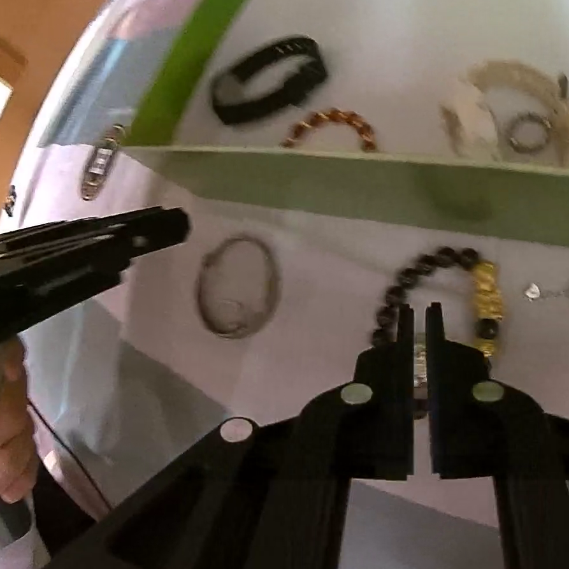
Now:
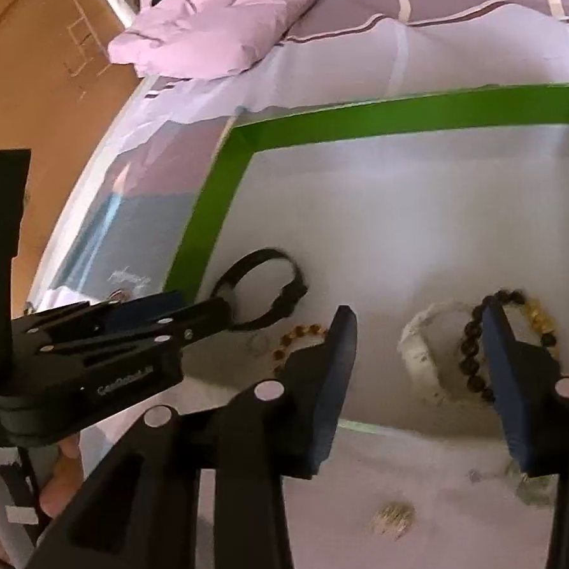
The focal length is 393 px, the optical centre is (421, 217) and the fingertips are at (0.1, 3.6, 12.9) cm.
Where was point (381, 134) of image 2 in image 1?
out of view
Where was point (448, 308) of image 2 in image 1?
[507, 69]
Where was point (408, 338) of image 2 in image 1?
[456, 86]
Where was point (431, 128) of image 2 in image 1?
out of view
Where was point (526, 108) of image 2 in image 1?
out of view
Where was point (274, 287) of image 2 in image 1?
[286, 65]
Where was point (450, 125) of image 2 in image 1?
out of view
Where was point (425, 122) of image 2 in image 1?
out of view
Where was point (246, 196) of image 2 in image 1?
out of view
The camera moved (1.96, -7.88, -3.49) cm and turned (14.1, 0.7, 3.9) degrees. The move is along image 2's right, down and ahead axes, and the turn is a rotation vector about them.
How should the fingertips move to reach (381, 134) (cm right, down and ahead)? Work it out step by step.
In image 1: out of view, so can't triangulate
Depth ≈ 28.8 cm
Right of the camera = (x - centre x) × depth / focal length = (381 - 421) × 28.8 / 393 = -2.9 cm
Down from the camera = (y - centre y) × depth / focal length = (134 - 217) × 28.8 / 393 = -6.1 cm
Offset = (right, down, depth) - fingertips = (-2.9, -6.1, 28.8) - (0.1, 3.6, 12.9) = (-3.0, -9.7, 15.9) cm
If I closed now, would that point be between the fingertips? no
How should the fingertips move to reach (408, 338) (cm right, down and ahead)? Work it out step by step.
In image 1: (456, 86)
Lens distortion: small
Without the rotation = (456, 86) rotated by (-14.1, -0.7, -3.9) degrees = (444, 185)
Shift in y = 185 - 338 = -153 px
Pixels from centre = 185 - 217 = -32 px
Depth = (focal length × move down - pixels from centre × move ahead) / shift = (393 × (-7.88) - (-32) × (-3.49)) / (-153) = (-3096.84 - 111.68) / (-153) = -3208.52 / (-153) = 21.0 cm
Right of the camera ≈ -0.7 cm
Down from the camera ≈ 6.7 cm
Offset = (right, down, depth) - fingertips = (-0.7, 6.7, 21.0) - (0.1, 3.6, 12.9) = (-0.8, 3.1, 8.1) cm
If I closed now, would that point be between the fingertips? no
